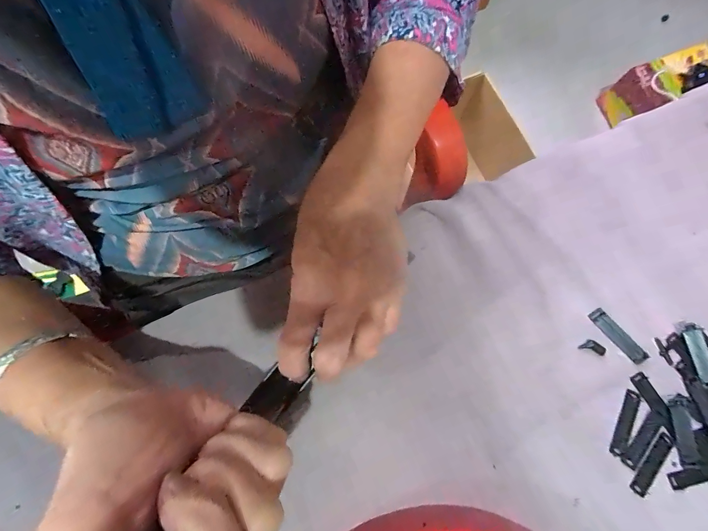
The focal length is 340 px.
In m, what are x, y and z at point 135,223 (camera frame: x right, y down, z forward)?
(-0.169, -0.033, 0.262)

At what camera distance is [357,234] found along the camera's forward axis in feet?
0.655

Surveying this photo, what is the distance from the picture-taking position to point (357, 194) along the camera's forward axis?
0.674ft

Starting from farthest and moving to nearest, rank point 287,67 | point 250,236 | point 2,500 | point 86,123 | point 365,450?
point 2,500 > point 250,236 > point 365,450 > point 287,67 > point 86,123

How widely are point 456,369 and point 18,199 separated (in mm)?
313

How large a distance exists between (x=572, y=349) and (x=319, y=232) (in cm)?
20.6

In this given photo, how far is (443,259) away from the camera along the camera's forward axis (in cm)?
26.5

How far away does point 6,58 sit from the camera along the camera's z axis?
5.73 inches

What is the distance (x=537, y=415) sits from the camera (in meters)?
0.241

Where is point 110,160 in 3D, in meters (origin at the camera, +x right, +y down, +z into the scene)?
(-0.144, -0.062, 0.201)

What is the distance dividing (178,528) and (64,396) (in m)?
0.099

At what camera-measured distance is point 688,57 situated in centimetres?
79.5

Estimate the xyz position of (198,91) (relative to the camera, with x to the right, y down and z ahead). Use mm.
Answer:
(-85, -95, 186)

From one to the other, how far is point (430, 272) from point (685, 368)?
195mm

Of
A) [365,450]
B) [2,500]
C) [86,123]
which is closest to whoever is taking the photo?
[86,123]

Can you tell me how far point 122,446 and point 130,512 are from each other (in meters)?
0.023

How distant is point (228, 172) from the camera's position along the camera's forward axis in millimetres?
254

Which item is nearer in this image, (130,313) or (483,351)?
(483,351)

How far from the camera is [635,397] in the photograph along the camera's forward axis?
0.245 metres

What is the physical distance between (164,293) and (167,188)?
13.9cm

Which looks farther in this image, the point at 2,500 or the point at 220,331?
the point at 2,500

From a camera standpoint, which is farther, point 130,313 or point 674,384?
point 130,313

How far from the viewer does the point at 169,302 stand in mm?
339
